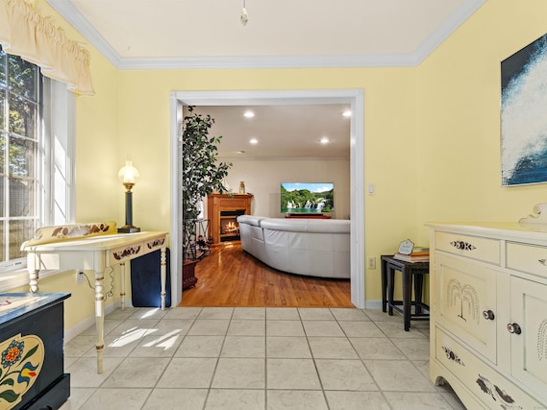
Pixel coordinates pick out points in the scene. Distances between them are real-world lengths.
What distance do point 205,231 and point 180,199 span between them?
4.06 metres

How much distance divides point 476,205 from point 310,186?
5715 millimetres

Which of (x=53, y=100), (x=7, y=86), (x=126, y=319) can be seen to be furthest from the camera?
(x=126, y=319)

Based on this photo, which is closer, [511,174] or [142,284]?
[511,174]

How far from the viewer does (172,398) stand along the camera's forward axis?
137cm

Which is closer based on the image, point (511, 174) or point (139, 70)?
point (511, 174)

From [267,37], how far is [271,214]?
5650mm

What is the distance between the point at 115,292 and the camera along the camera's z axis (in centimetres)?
253

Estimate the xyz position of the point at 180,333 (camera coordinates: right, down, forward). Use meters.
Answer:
(-0.75, 1.03, 2.07)

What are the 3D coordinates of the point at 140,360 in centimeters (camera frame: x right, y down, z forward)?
(-88, 103, 170)

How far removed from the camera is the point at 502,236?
3.65ft

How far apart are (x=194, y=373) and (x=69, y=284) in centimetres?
120

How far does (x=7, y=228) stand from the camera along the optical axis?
1.55 metres

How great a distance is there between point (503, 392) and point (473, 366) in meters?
0.16

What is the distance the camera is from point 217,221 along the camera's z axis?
694 centimetres

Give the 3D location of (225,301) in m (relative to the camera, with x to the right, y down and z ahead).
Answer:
(-0.52, 1.03, 2.81)

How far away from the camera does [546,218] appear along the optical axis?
1.17m

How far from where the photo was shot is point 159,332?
6.81ft

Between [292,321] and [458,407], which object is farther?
[292,321]

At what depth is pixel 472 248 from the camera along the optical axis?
4.17ft

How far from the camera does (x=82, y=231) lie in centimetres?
195

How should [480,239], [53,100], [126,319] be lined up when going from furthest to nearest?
[126,319] → [53,100] → [480,239]

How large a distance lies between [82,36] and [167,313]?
8.16 ft
